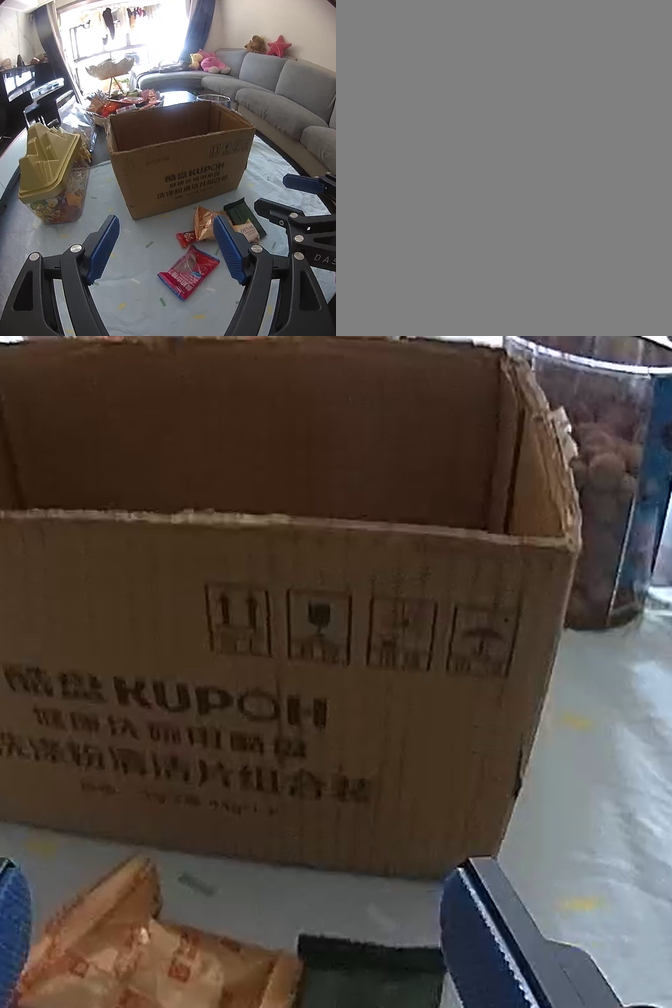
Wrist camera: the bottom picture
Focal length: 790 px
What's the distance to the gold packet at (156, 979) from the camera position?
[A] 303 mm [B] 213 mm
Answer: B
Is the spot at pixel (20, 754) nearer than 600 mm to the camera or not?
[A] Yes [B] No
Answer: A
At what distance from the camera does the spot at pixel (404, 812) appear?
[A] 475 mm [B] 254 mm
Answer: B
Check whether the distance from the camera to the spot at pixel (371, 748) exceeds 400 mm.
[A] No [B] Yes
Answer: A
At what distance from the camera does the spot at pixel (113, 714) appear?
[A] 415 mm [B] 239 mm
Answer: B
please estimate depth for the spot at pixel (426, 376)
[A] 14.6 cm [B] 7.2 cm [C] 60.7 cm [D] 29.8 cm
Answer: D
